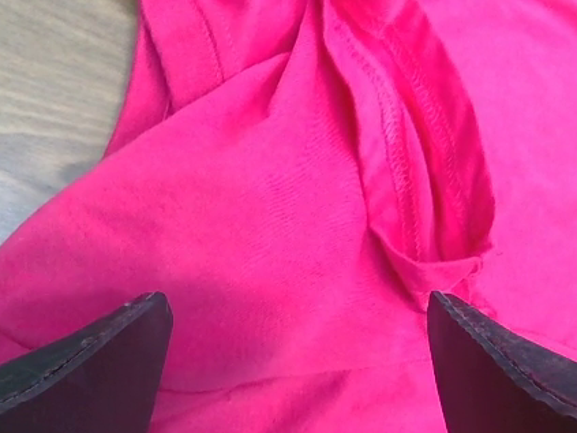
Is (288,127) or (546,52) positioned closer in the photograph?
(288,127)

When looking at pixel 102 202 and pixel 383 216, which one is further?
pixel 383 216

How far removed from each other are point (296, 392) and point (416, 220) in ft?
0.267

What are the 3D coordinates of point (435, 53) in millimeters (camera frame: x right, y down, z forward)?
(61, -67, 220)

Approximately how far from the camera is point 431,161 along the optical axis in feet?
0.716

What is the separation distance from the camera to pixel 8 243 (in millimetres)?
146

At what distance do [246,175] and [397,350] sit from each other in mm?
95

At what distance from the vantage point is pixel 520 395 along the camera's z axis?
8.0 centimetres

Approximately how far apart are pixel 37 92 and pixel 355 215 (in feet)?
0.387

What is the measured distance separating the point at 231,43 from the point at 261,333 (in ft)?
0.323

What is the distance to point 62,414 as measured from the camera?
8.8cm

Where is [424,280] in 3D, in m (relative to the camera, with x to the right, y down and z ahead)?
(0.053, 0.025, 0.202)

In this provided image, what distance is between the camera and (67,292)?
150mm

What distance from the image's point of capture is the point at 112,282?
0.157 meters

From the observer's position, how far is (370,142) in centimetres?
20.9

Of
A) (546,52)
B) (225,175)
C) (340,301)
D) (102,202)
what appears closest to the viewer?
(102,202)

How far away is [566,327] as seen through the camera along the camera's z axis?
26.8 cm

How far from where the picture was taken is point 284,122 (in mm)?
194

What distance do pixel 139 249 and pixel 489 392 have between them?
0.352 ft

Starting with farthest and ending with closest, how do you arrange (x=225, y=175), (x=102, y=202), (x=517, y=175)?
(x=517, y=175) > (x=225, y=175) > (x=102, y=202)

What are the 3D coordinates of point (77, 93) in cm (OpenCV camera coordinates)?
(-6.8, -3.9, 17.8)

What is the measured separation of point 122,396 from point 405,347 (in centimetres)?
13.2

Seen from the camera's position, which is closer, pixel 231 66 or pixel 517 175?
pixel 231 66
